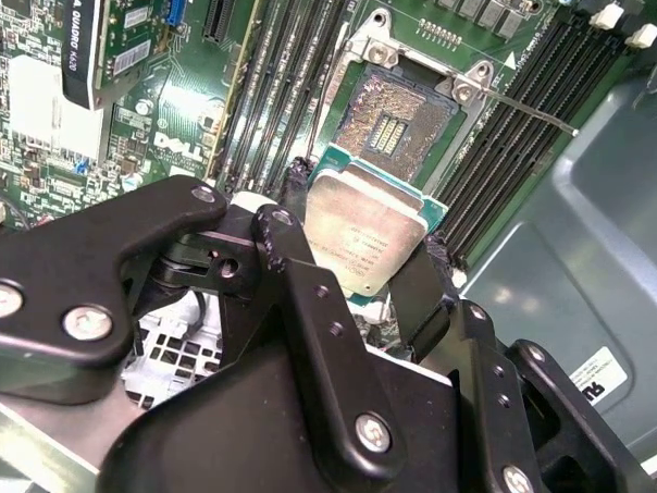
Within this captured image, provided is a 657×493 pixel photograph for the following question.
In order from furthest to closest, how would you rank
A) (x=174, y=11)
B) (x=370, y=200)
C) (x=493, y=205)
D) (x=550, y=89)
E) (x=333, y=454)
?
1. (x=493, y=205)
2. (x=550, y=89)
3. (x=174, y=11)
4. (x=370, y=200)
5. (x=333, y=454)

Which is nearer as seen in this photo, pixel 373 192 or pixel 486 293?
pixel 373 192

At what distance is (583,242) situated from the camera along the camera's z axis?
0.653ft

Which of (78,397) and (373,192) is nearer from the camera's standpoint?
(78,397)

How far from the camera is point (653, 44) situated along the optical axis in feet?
0.644

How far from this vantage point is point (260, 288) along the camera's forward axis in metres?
0.101

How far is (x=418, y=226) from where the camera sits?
0.143 meters

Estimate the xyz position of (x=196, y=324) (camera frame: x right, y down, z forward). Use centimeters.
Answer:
(-9.8, 5.8, 31.8)

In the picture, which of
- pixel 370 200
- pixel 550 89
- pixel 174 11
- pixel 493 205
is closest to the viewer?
pixel 370 200

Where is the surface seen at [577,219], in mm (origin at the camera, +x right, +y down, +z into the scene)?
(121, -13, 208)

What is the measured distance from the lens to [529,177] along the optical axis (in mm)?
239

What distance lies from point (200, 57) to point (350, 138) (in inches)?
3.26

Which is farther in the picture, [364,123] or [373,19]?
[364,123]

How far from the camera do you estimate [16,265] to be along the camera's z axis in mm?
66

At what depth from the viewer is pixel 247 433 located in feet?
0.203

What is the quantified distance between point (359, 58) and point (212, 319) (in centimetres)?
21.3

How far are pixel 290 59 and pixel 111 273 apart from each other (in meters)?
0.162

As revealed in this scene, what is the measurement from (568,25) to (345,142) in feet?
0.374

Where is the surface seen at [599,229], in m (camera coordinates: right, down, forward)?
(0.124, -0.008, 0.194)

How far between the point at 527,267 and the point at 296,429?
200 millimetres

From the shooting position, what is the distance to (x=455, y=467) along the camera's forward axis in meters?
0.073

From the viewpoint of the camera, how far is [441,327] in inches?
4.78

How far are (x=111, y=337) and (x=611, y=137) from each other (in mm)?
235
